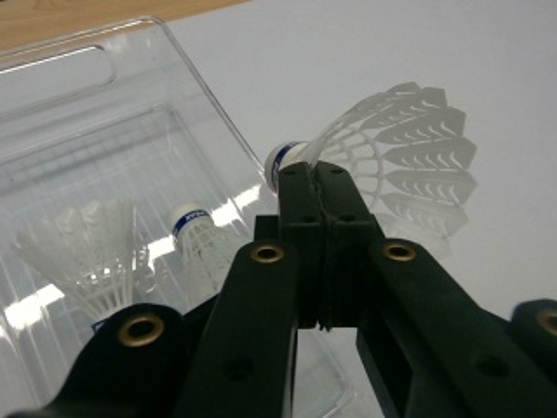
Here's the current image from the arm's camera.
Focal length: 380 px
the tray at 26,82 z distance from camera (meters)	0.294
point 51,244 depth from viewpoint (meters)	0.186
point 100,201 or point 442,33 farther away	point 442,33
